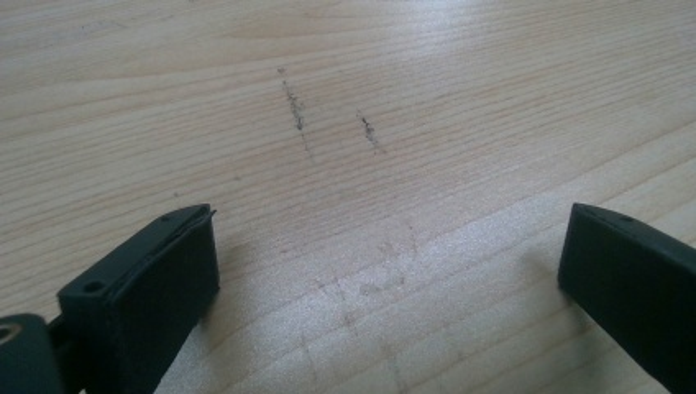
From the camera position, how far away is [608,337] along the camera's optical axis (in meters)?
0.089

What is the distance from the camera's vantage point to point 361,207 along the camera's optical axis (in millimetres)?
106

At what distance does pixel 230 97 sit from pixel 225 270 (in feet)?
0.204

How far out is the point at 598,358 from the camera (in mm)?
87

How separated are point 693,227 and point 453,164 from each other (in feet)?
0.228

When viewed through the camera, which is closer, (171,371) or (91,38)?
(171,371)

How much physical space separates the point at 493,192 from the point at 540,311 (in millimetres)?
35

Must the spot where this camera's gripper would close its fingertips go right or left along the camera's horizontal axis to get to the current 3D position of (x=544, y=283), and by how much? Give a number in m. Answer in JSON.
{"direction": "right", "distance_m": 0.043}

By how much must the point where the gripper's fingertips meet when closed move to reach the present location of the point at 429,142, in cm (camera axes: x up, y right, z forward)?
(2.4, 1.6, 0.4)

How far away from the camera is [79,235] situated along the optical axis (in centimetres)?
10.3

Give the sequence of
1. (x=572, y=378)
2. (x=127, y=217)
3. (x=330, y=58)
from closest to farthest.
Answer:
(x=572, y=378) → (x=127, y=217) → (x=330, y=58)

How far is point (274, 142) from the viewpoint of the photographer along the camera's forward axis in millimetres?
117

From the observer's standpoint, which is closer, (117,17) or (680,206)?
(680,206)

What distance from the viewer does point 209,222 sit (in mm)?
81

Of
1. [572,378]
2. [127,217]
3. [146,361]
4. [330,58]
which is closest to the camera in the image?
[146,361]

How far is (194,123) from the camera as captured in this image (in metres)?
0.121

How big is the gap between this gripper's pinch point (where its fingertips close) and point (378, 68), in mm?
57

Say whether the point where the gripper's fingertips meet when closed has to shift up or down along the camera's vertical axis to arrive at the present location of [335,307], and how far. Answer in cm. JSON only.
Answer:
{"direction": "down", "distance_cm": 2.3}

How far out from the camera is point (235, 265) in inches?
3.89

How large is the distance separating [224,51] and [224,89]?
19 mm

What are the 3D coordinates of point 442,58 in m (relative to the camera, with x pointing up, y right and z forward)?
(0.052, 0.036, 0.133)

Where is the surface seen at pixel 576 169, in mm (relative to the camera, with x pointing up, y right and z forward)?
(8, 72, 111)

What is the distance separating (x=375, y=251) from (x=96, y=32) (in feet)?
0.466

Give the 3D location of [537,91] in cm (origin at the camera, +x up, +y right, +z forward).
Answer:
(3.7, 6.8, 12.5)

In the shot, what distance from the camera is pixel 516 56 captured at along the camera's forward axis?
0.132 m
